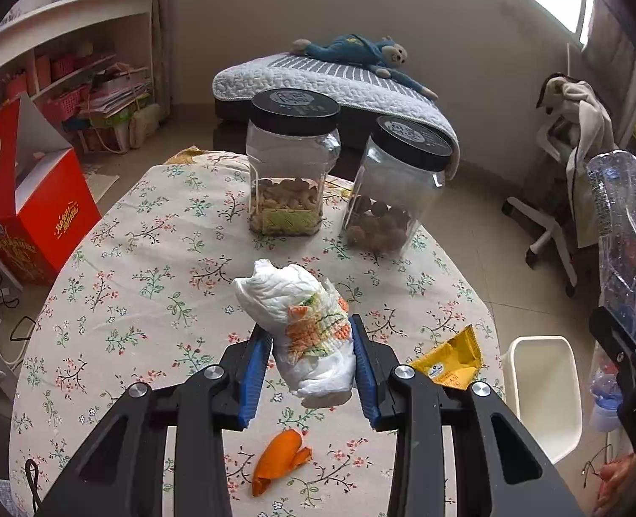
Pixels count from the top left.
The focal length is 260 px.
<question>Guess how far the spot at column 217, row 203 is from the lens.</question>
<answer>about 345 mm</answer>
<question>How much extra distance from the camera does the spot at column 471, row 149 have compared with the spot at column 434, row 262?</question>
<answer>about 677 mm</answer>
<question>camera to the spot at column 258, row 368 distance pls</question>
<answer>about 87 mm</answer>
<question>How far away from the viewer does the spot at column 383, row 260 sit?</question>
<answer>about 337 mm</answer>
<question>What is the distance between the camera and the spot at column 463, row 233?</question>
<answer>about 851 mm</answer>
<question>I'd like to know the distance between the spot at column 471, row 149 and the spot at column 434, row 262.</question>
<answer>about 1044 mm</answer>
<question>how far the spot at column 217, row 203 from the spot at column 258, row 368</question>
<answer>about 308 mm</answer>
